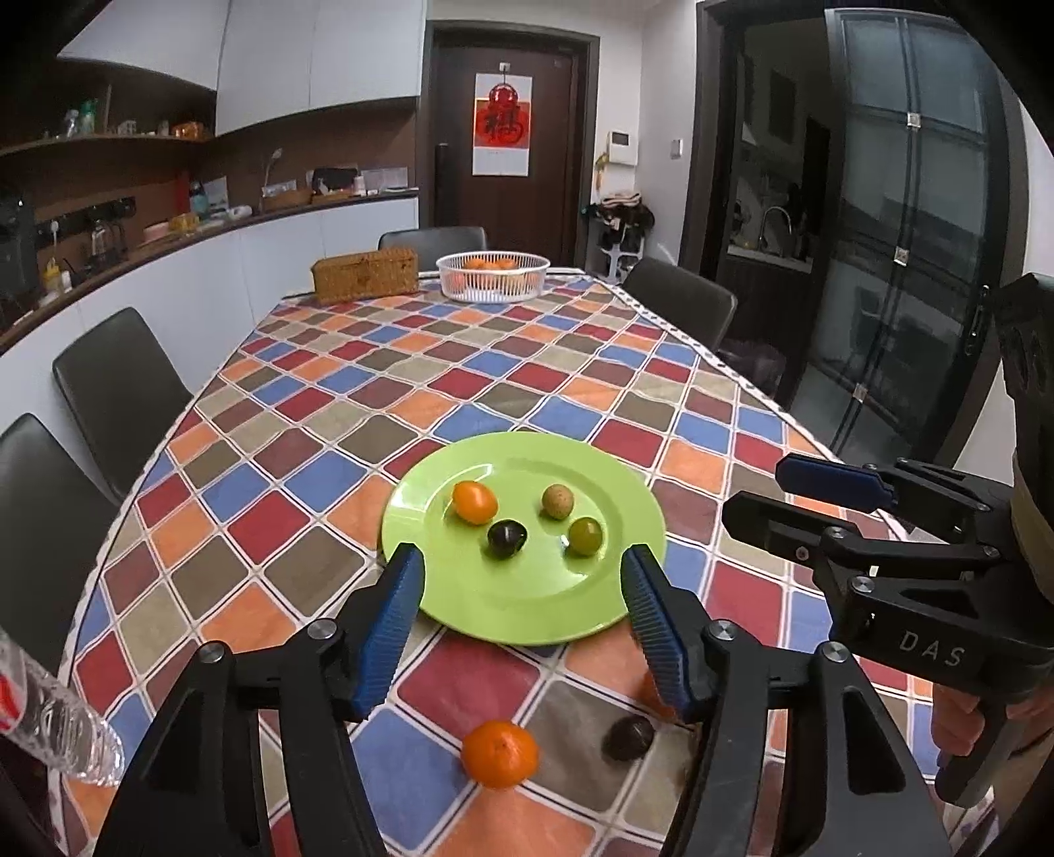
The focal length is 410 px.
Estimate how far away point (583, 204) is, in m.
2.030
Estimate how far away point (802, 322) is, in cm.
120.5
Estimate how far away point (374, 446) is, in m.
0.402
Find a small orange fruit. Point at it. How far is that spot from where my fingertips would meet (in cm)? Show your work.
Where the fingertips would meet: pixel (521, 553), depth ~ 13.1 cm
Small orange fruit: pixel (475, 502), depth ~ 30.8 cm
Forward = object depth - fingertip depth = 30.8 - 13.1 = 17.7 cm
Right of the fingertips ~ -3.6 cm
Down from the fingertips ~ 0.7 cm
Straight-line distance = sqrt(forward**2 + right**2 + down**2) = sqrt(17.7**2 + (-3.6)**2 + 0.7**2) = 18.1 cm
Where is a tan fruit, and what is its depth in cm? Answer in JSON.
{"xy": [557, 502], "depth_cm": 31.7}
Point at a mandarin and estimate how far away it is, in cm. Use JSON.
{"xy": [499, 753], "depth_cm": 15.7}
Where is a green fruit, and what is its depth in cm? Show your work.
Location: (585, 536)
Edges: (585, 517), (585, 558)
Span in the image = 558 - 517 = 41 px
Actual span ~ 3.0 cm
Distance from the camera = focal length * actual span / span in the image = 410 * 3.0 / 41 = 30.0 cm
